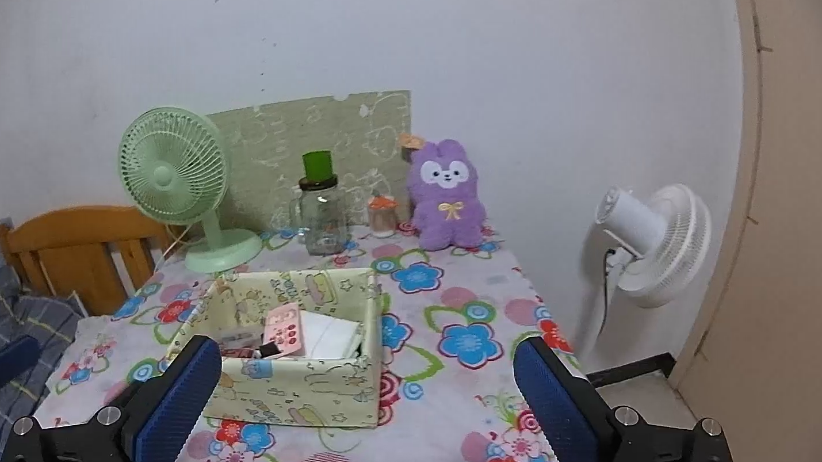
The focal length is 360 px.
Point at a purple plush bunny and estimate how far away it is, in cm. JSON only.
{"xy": [450, 214], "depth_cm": 61.9}
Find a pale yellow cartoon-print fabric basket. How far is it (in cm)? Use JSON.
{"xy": [290, 390], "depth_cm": 28.6}
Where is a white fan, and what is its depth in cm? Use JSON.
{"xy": [664, 237], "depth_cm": 54.1}
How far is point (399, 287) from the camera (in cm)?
54.0
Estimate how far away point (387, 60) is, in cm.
64.2
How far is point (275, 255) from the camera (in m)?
0.68
